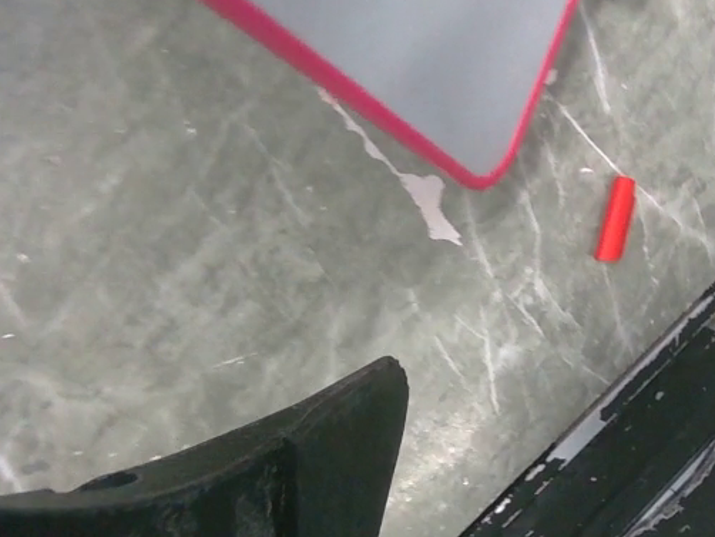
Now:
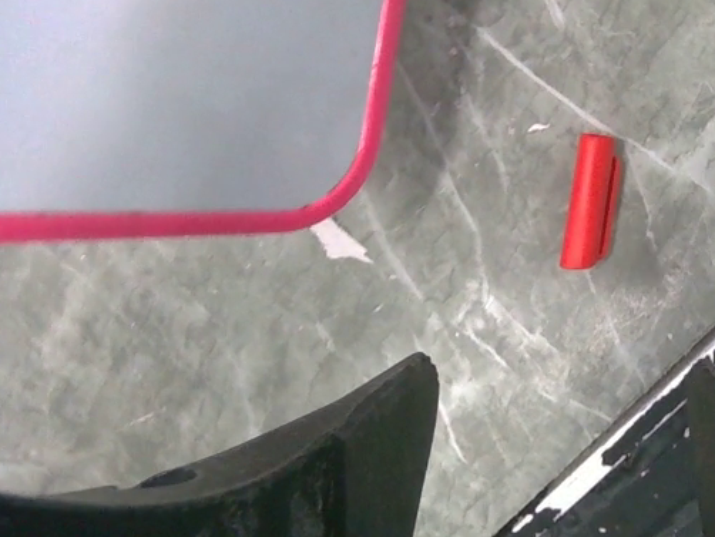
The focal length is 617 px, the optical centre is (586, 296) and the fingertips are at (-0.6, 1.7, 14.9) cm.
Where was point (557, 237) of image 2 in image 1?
[589, 242]
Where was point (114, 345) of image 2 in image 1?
[230, 290]
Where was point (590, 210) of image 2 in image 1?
[617, 224]
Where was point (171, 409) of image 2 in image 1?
[262, 354]
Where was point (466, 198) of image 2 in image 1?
[535, 209]
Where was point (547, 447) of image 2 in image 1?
[561, 405]
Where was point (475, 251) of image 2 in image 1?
[534, 246]
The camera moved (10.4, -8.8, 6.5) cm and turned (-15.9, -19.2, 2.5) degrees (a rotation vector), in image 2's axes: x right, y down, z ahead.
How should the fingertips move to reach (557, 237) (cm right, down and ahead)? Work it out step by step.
Match in image 1: (589, 242)
Lens distortion: small
With the camera's turn undone = (589, 242) rotated by (15.9, 19.2, -2.5) degrees = (807, 44)
Disparity in x = 807 - 557 = 250 px
Pixels from centre = 807 - 586 = 221 px
Depth = (focal length * move right - pixels from centre * move ahead) / disparity = (617 * 10.4 - 221 * 6.5) / 250 = (6416.8 - 1436.5) / 250 = 4980.3 / 250 = 19.9 cm
Right of the camera = (x - centre x) * depth / focal length = (557 - 586) * 19.9 / 617 = -0.9 cm
Down from the camera = (y - centre y) * depth / focal length = (237 - 296) * 19.9 / 617 = -1.9 cm
Offset = (right, down, depth) - fingertips = (-0.9, -1.9, 19.9) - (-0.6, 1.7, 14.9) = (-0.3, -3.6, 5.0) cm
Between the fingers? no
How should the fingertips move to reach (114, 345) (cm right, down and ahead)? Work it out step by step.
Match in image 1: (230, 290)
Lens distortion: small
With the camera's turn undone = (230, 290) rotated by (15.9, 19.2, -2.5) degrees = (458, 134)
Disparity in x = 458 - 114 = 344 px
Pixels from centre = 458 - 586 = -128 px
Depth = (focal length * move right - pixels from centre * move ahead) / disparity = (617 * 10.4 - (-128) * 6.5) / 344 = (6416.8 - (-832)) / 344 = 7248.8 / 344 = 21.1 cm
Right of the camera: about -16.4 cm
Down from the camera: about 1.7 cm
Offset = (right, down, depth) - fingertips = (-16.4, 1.7, 21.1) - (-0.6, 1.7, 14.9) = (-15.8, 0.0, 6.2) cm
Between the fingers? no
